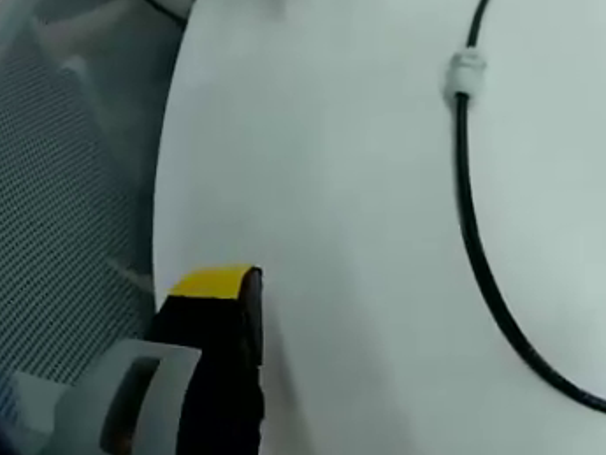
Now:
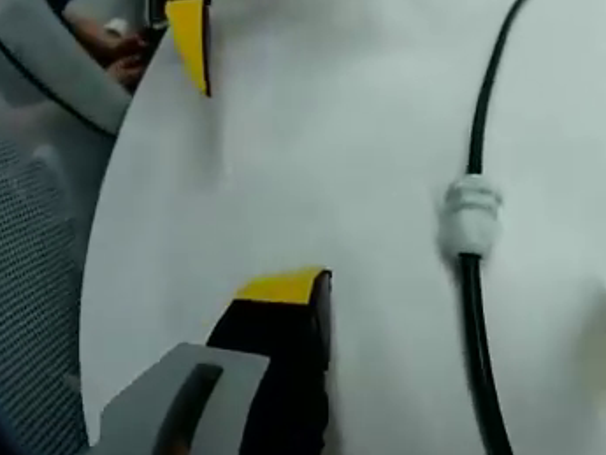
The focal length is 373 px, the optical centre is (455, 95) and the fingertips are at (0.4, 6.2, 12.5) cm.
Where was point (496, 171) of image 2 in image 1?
[485, 53]
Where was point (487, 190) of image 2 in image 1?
[477, 57]
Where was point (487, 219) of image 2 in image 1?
[475, 75]
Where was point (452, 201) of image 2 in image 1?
[453, 63]
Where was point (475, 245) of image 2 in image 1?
[466, 88]
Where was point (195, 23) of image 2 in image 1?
out of view
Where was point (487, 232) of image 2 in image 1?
[475, 83]
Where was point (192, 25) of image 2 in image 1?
out of view
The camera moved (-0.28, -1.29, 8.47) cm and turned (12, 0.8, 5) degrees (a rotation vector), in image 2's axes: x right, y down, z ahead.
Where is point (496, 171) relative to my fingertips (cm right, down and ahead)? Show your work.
In image 1: (485, 53)
Lens distortion: small
With the camera's turn undone = (485, 53) rotated by (-12, -0.8, -5) degrees = (479, 129)
Parallax in y = 129 − 171 = -42 px
Pixels from centre = 129 − 95 = 34 px
Depth = (focal length × move down − pixels from centre × move ahead) ÷ parallax = (373 × (-1.29) − 34 × 8.47) ÷ (-42) = (-481.17 − 287.98) ÷ (-42) = -769.15 ÷ (-42) = 18.3 cm
Right of the camera = (x − centre x) × depth ÷ focal length = (496 − 455) × 18.3 ÷ 373 = 2.0 cm
Down from the camera = (y − centre y) × depth ÷ focal length = (171 − 95) × 18.3 ÷ 373 = 3.7 cm
From the fingertips = (right, down, depth) − fingertips = (2.0, 3.7, 18.3) − (0.4, 6.2, 12.5) = (1.6, -2.5, 5.8) cm
Between the fingers? no
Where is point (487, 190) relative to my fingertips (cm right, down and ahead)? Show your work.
In image 1: (477, 57)
Lens distortion: small
With the camera's turn undone = (477, 57) rotated by (-12, -0.8, -5) degrees = (472, 134)
Parallax in y = 134 − 190 = -56 px
Pixels from centre = 134 − 95 = 39 px
Depth = (focal length × move down − pixels from centre × move ahead) ÷ parallax = (373 × (-1.29) − 39 × 8.47) ÷ (-56) = (-481.17 − 330.33) ÷ (-56) = -811.5 ÷ (-56) = 14.5 cm
Right of the camera = (x − centre x) × depth ÷ focal length = (487 − 455) × 14.5 ÷ 373 = 1.2 cm
Down from the camera = (y − centre y) × depth ÷ focal length = (190 − 95) × 14.5 ÷ 373 = 3.7 cm
From the fingertips = (right, down, depth) − fingertips = (1.2, 3.7, 14.5) − (0.4, 6.2, 12.5) = (0.8, -2.5, 2.0) cm
Between the fingers? no
